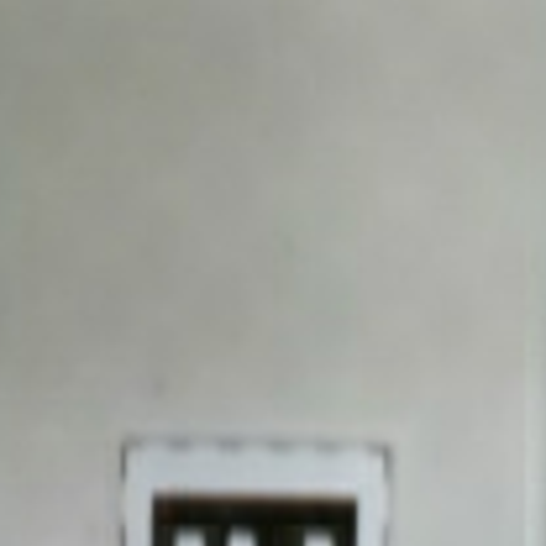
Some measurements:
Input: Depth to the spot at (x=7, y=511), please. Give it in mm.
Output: approximately 76 mm
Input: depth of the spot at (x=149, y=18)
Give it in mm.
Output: approximately 74 mm
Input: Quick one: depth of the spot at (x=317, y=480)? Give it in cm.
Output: approximately 8.0 cm
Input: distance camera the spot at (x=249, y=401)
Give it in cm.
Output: approximately 7.9 cm
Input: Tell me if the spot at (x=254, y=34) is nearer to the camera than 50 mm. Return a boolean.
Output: false
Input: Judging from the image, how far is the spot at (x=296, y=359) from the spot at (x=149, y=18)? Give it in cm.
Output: approximately 2.3 cm
